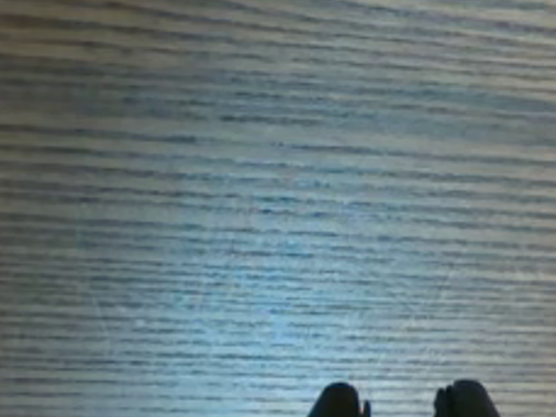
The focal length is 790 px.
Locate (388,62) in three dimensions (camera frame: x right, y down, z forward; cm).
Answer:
(2.1, -2.7, 14.6)

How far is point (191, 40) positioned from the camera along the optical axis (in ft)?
0.47

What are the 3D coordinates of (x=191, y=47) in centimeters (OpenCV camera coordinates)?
(-1.5, -2.9, 14.5)

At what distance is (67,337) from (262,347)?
40mm

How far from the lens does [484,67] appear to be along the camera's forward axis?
14.6 cm

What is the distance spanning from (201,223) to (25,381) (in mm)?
54

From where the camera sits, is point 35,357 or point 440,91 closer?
point 440,91

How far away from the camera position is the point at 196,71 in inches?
5.79

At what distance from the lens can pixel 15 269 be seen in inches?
6.57

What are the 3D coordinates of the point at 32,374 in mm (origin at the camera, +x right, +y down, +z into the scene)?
(-51, 35, 179)

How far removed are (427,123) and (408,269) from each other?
0.110ft

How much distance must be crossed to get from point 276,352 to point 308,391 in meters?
0.01

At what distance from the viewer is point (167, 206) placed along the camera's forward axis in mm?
160

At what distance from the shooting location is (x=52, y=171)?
6.18 inches

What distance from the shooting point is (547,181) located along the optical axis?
0.517 ft

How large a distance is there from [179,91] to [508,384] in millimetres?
101

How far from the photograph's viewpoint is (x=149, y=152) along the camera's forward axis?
0.508 ft

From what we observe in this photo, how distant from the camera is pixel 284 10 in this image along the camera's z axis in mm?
142

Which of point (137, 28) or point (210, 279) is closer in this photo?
point (137, 28)
